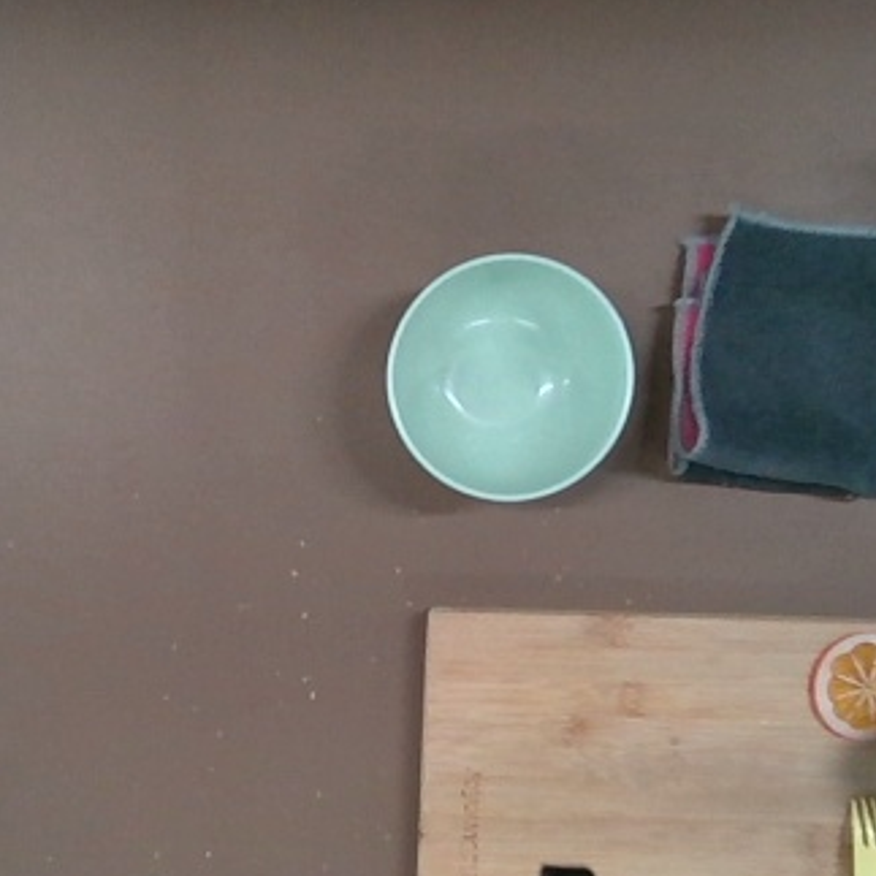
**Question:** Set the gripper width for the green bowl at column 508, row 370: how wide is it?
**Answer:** 0.119 m

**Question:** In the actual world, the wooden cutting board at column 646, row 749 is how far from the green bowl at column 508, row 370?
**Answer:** 0.217 m

